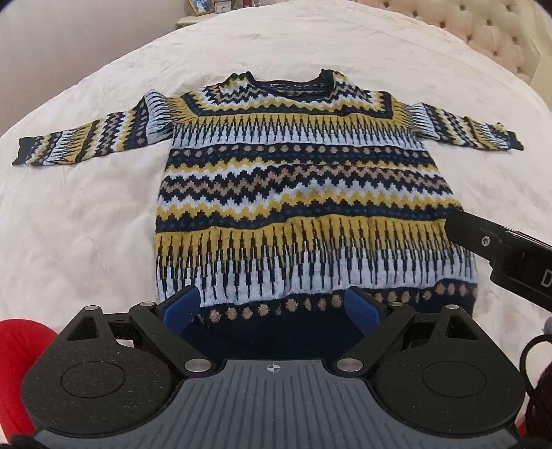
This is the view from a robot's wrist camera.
For this image, determine the depth of the patterned knit sweater seen at (293, 180). In metres, please. A rough figure will do. Number only.
0.29
Give me the depth of the spot at (371, 274). In metres, please. A rough figure will do. Number only.
0.23
Does the white bedspread seen at (86, 225) lie beyond 0.4 m of the camera?
No.
What's the distance to the spot at (338, 241) from the camera position? In metres, please. A rough figure will do. Number only.
0.25
the depth at the spot at (155, 99)? In metres, please. A rough figure will do. Number only.
0.36
How far is the spot at (228, 283) from me, looking through this camera? In metres, please. A rough figure will do. Number only.
0.23
